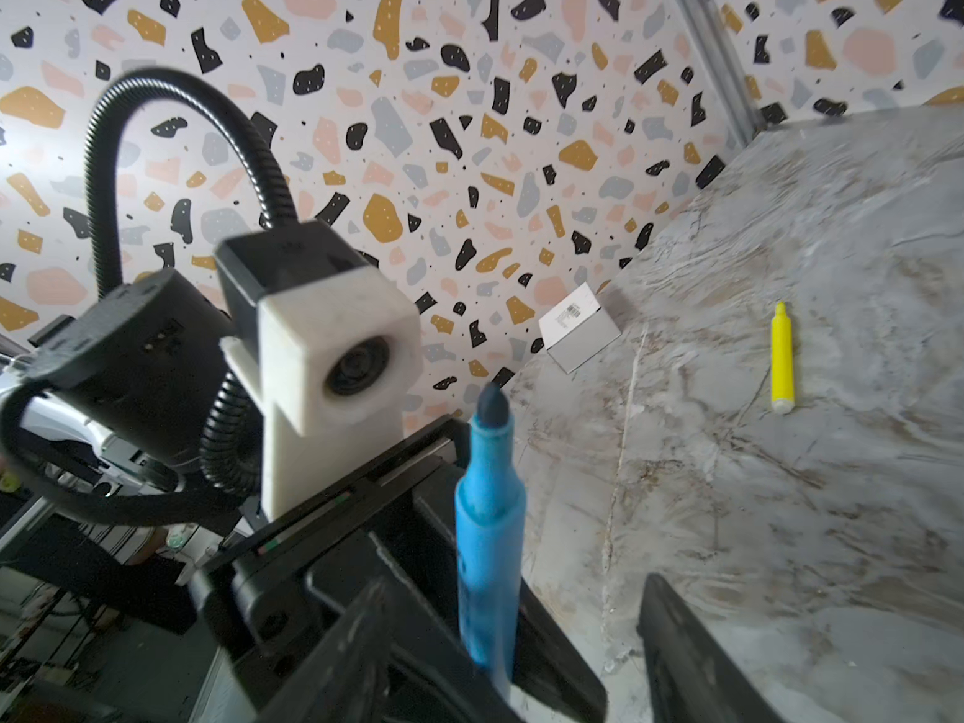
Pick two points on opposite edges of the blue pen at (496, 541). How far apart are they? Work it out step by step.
True size ≈ 1.4 cm
Edges: (457, 541), (522, 541)
Apparent size = 522 - 457 = 65 px
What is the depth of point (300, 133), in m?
0.578
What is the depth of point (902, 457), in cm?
26.9
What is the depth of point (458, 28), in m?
0.576
